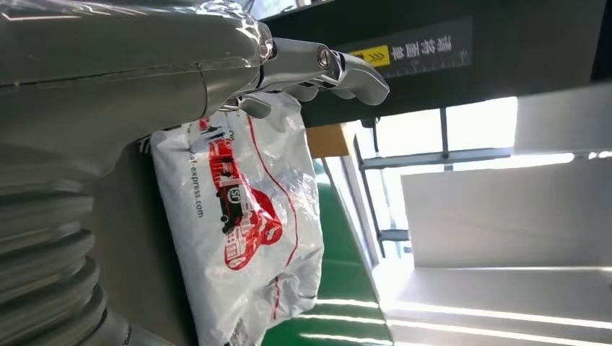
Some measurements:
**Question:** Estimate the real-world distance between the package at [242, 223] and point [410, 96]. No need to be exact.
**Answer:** Roughly 22 centimetres.

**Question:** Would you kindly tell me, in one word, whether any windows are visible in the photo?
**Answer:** Yes

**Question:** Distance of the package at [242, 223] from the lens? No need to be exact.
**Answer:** Roughly 30 centimetres.

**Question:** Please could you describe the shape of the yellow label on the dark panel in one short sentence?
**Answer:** The yellow label is rectangular.

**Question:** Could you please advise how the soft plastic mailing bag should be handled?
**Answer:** Hold it gently but securely so that the thin plastic doesn't tear or slip.

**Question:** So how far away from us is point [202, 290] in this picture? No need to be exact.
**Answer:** Roughly 29 centimetres.

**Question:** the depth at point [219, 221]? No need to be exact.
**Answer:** Roughly 28 centimetres.

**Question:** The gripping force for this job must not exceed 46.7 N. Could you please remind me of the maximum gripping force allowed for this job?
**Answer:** 46.7 N

